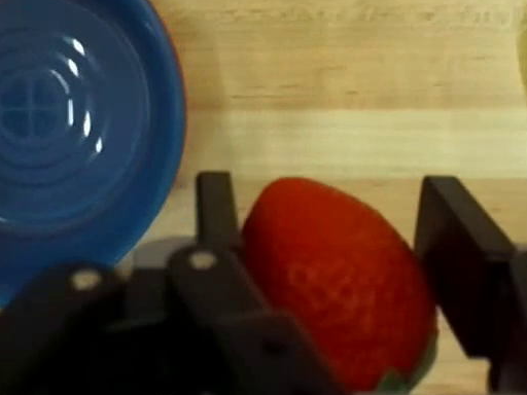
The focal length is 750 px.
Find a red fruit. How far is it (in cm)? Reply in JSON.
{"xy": [331, 260], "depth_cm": 15.1}
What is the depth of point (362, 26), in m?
0.28
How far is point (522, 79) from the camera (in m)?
0.28
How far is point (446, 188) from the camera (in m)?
0.16
